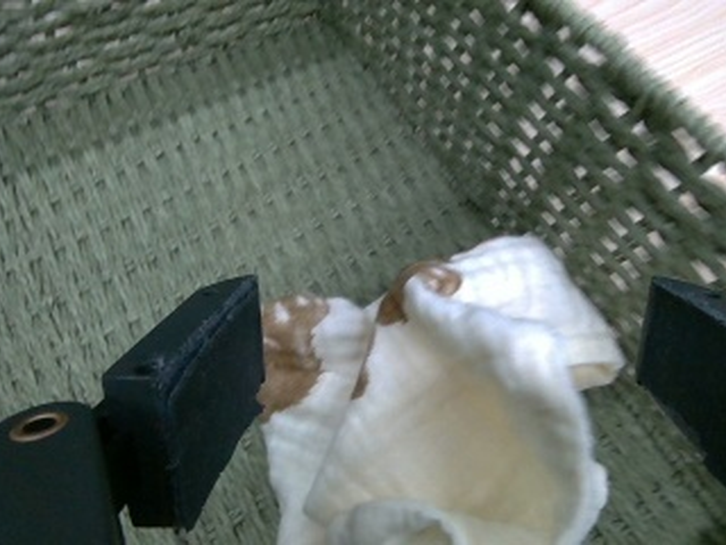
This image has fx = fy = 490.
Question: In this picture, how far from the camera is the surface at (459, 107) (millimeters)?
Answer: Somewhere near 216mm.

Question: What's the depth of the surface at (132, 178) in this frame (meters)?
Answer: That's 0.267m.

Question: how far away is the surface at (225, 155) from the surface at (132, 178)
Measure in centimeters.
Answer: I'd say 4.8cm.

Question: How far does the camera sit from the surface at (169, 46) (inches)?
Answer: Around 11.3in.

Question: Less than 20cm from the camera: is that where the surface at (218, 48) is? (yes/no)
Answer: no

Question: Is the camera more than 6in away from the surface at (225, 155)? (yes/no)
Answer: yes

